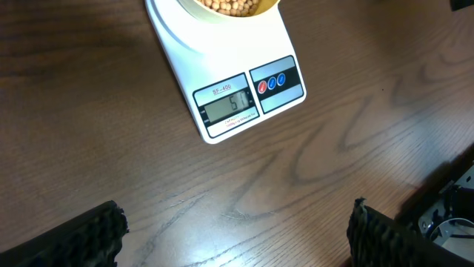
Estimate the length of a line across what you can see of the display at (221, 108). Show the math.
Real span ≈ 5.1 cm
Opposite edges: (207, 114), (247, 98)
Span in pixels = √((247 − 207)² + (114 − 98)²) = 43 px
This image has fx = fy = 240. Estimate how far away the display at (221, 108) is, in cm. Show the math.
Distance = focal length × real span / span in pixels = 240 × 5.1 / 43 = 28.5 cm
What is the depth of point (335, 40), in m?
0.36
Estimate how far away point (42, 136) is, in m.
0.22
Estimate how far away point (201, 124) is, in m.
0.26
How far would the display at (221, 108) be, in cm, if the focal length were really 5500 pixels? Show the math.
Distance = focal length × real span / span in pixels = 5500 × 5.1 / 43 = 652.3 cm
